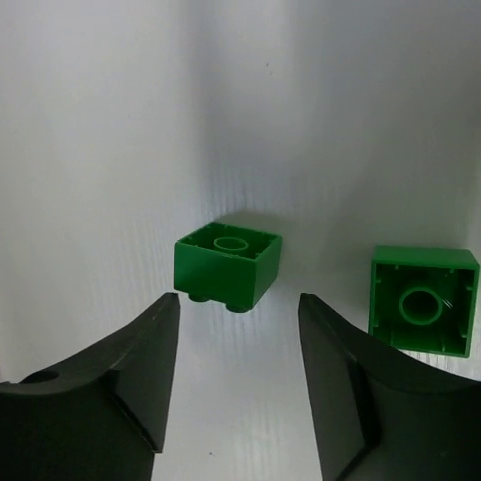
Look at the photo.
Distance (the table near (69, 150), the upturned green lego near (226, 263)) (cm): 10.4
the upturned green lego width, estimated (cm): 4.0
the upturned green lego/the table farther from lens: table
